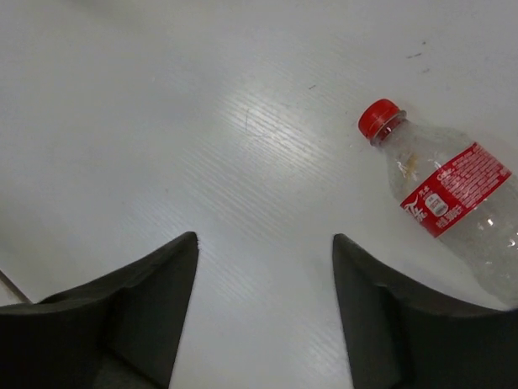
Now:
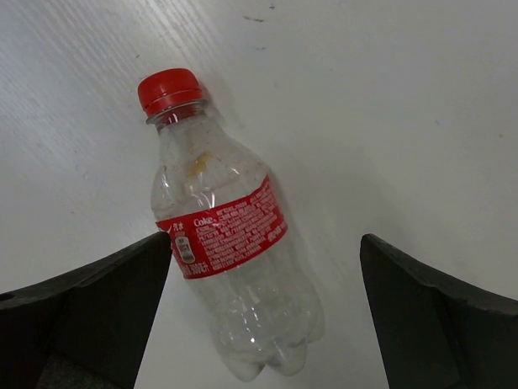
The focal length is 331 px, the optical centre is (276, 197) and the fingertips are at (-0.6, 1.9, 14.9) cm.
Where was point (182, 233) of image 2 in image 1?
[430, 193]
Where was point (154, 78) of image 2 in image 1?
[367, 112]
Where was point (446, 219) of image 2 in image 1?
out of view
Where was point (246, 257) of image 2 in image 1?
[490, 189]
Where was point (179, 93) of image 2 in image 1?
[386, 113]
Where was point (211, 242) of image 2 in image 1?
[457, 186]
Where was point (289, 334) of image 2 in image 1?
out of view
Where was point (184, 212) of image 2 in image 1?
[425, 177]
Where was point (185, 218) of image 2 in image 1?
[428, 180]
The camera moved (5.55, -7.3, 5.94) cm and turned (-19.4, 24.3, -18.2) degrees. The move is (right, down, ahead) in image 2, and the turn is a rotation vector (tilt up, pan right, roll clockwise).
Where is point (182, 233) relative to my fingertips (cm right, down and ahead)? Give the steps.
Same point in image 1: (430, 193)
Lens distortion: small
Corrected for the turn = (430, 193) rotated by (19.4, -24.3, 18.2) degrees = (295, 108)
Disparity in y = 108 - 233 = -125 px
Pixels from centre = 108 - 197 = -89 px
Depth = (focal length × move down - pixels from centre × move ahead) / disparity = (331 × (-7.3) - (-89) × 5.94) / (-125) = (-2416.3 - (-528.66)) / (-125) = -1887.64 / (-125) = 15.1 cm
Right of the camera = (x - centre x) × depth / focal length = (182 - 276) × 15.1 / 331 = -4.3 cm
Down from the camera = (y - centre y) × depth / focal length = (233 - 197) × 15.1 / 331 = 1.6 cm
From the fingertips = (right, down, depth) - fingertips = (-4.3, 1.6, 15.1) - (-0.6, 1.9, 14.9) = (-3.7, -0.3, 0.2) cm
Would the fingertips close on that exact spot? maybe
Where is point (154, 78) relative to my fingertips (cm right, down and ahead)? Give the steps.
Same point in image 1: (367, 112)
Lens distortion: small
Corrected for the turn = (367, 112) rotated by (19.4, -24.3, 18.2) degrees = (271, -1)
Disparity in x = 271 - 154 = 117 px
Pixels from centre = 271 - 276 = -5 px
Depth = (focal length × move right - pixels from centre × move ahead) / disparity = (331 × 5.55 - (-5) × 5.94) / 117 = (1837.05 - (-29.7)) / 117 = 1866.75 / 117 = 16.0 cm
Right of the camera = (x - centre x) × depth / focal length = (154 - 276) × 16.0 / 331 = -5.9 cm
Down from the camera = (y - centre y) × depth / focal length = (78 - 197) × 16.0 / 331 = -5.8 cm
From the fingertips = (right, down, depth) - fingertips = (-5.9, -5.8, 16.0) - (-0.6, 1.9, 14.9) = (-5.3, -7.7, 1.1) cm
Would the fingertips close on that exact spot? no
